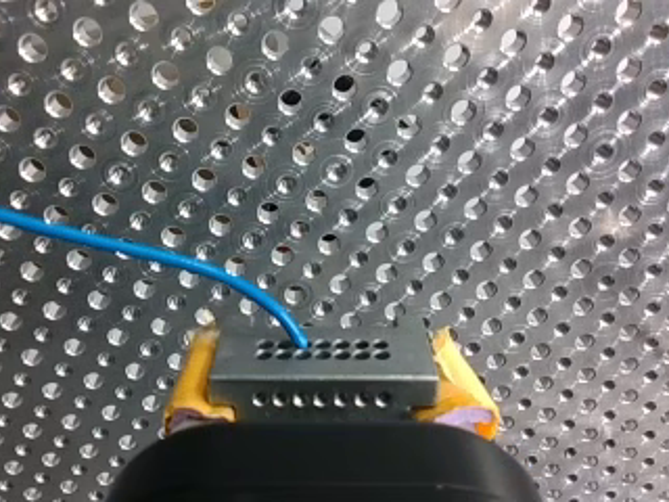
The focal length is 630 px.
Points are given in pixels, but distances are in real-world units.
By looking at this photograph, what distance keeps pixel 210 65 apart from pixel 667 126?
6.75 inches

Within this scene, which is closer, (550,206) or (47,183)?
(47,183)

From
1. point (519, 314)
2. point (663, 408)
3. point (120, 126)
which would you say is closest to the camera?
point (120, 126)

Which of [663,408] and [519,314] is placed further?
[663,408]

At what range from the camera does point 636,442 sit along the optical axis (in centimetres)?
32.5

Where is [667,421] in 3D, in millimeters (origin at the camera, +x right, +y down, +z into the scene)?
(167, 86, 321)

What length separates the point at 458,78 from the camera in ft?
0.754

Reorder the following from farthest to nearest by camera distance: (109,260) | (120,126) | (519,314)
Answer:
(519,314) → (109,260) → (120,126)

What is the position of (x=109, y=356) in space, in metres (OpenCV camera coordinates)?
(-0.102, 0.048, 0.282)

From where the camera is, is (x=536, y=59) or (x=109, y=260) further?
(x=109, y=260)

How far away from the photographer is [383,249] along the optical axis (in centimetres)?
26.2

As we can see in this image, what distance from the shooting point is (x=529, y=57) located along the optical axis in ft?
0.749

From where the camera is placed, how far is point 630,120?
243 millimetres

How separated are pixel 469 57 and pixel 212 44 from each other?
3.55 inches

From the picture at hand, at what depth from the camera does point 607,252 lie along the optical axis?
0.269m

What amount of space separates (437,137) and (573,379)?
0.142 m

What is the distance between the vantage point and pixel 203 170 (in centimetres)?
24.2

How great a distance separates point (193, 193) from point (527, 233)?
13.7cm

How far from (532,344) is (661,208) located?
3.09 inches

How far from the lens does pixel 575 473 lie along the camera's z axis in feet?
1.097

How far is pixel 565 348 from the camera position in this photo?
293mm

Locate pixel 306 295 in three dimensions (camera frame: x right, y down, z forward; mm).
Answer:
(-12, 19, 270)

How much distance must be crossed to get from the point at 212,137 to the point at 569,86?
132mm
